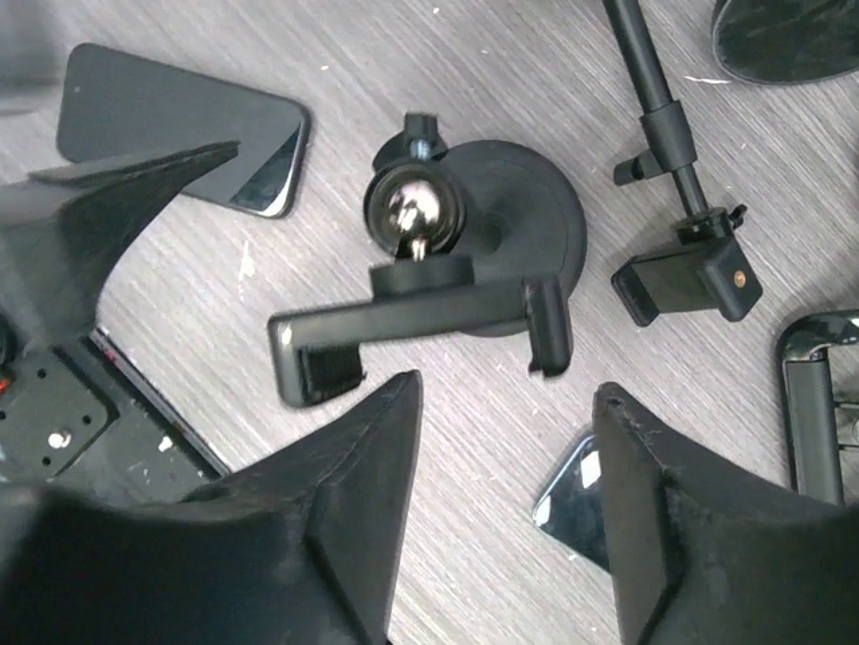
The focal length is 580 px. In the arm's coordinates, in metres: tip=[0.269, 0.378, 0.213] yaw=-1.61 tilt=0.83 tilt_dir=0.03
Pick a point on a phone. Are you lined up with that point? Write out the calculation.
Phone: pixel (142, 106)
Going straight down, the gripper lands at: (535, 333)
Error right in the picture ≈ -0.234 m
Error up in the picture ≈ 0.135 m
Picture right, in the arm's axes = (cos(yaw), sin(yaw)) = (cos(-1.61), sin(-1.61)) = (-0.039, -0.999)
Picture up, in the arm's axes = (-sin(yaw), cos(yaw)) = (0.999, -0.039)
Move = error right × picture right + error up × picture up = -0.234 × (-0.039, -0.999) + 0.135 × (0.999, -0.039) = (0.144, 0.229) m
Goal = tip + move = (0.269, 0.378) + (0.144, 0.229) = (0.413, 0.607) m
Length of the move = √(0.144² + 0.229²) = 0.271 m
Lined up (within 0.02 m)? 0.271 ≥ 0.02, so no
